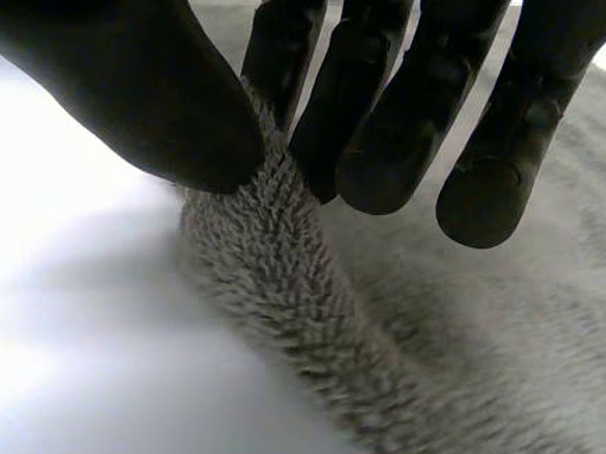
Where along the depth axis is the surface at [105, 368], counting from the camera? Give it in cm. 11.6cm.
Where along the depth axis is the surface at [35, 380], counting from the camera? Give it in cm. 11.1cm.
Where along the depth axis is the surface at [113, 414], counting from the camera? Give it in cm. 11.0cm.
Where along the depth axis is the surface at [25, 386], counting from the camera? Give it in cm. 11.0cm.
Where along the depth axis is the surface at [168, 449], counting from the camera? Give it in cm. 10.8cm.
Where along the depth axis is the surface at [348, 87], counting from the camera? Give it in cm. 13.5cm.
